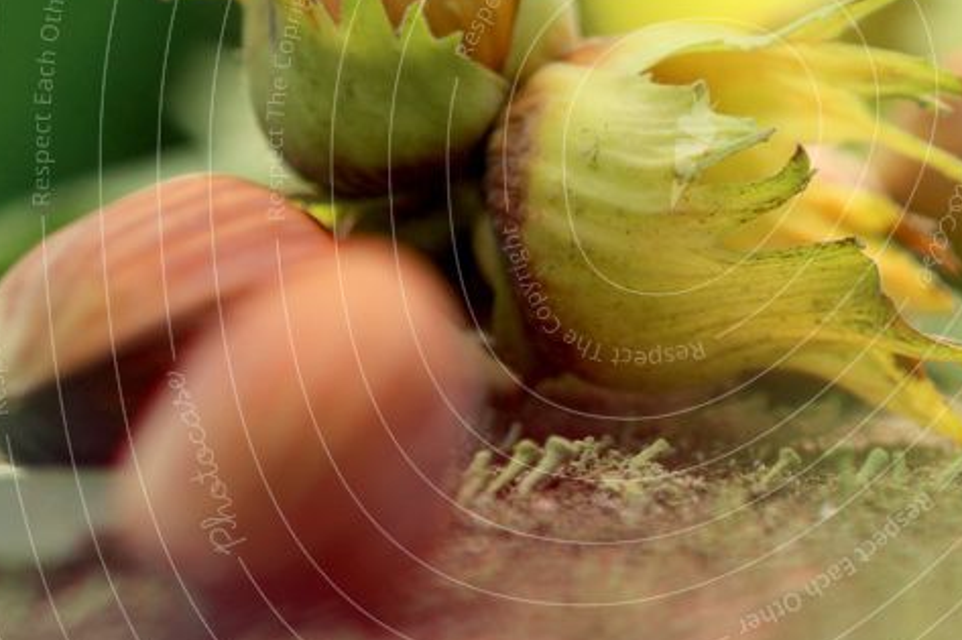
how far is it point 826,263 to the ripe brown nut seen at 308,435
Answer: 2.7 cm
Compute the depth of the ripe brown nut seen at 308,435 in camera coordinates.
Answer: 12.9 cm
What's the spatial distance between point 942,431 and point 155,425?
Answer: 4.0 cm
